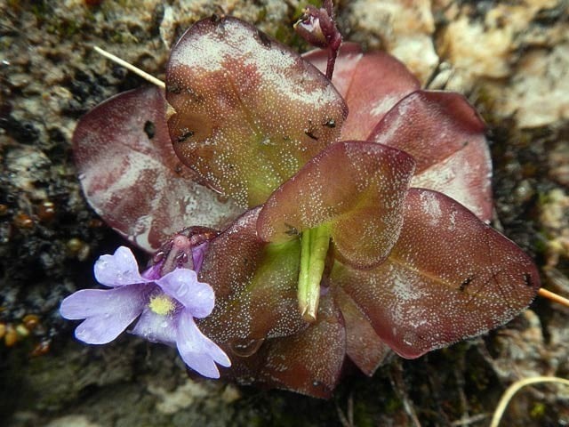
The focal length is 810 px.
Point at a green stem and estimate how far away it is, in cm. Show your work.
Location: (312, 269)
Edge pixels: (306, 320), (316, 227)
Size in the image = √((316 − 306)² + (320 − 227)²) = 94 px
Physical size ≈ 1.6 cm
Depth = focal length × physical size / size in the image = 810 × 1.6 / 94 = 13.8 cm
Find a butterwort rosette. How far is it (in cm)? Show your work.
Location: (304, 209)
Edge pixels: (76, 131), (535, 291)
Size in the image = √((535 − 76)² + (291 − 131)²) = 486 px
Physical size ≈ 8.6 cm
Depth = focal length × physical size / size in the image = 810 × 8.6 / 486 = 14.3 cm
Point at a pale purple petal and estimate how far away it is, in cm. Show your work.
Location: (104, 311)
Edge pixels: (65, 318), (146, 299)
Size in the image = √((146 − 65)² + (318 − 299)²) = 83 px
Physical size ≈ 1.3 cm
Depth = focal length × physical size / size in the image = 810 × 1.3 / 83 = 12.7 cm
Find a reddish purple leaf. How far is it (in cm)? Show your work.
Location: (441, 277)
Edge pixels: (354, 299), (528, 256)
Size in the image = √((528 − 354)² + (299 − 256)²) = 179 px
Physical size ≈ 3.1 cm
Depth = focal length × physical size / size in the image = 810 × 3.1 / 179 = 14.0 cm
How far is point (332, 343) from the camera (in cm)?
14.8
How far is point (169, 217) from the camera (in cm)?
15.5
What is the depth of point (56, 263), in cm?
16.0
